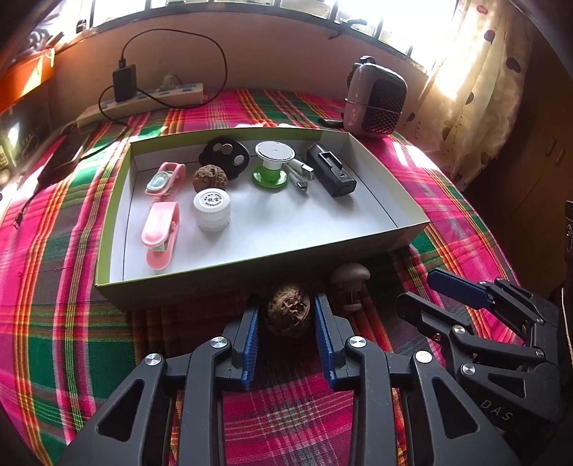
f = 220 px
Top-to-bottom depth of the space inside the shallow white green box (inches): 1.4
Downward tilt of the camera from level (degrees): 49
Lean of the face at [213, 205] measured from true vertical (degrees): 90
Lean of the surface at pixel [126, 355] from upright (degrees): 90
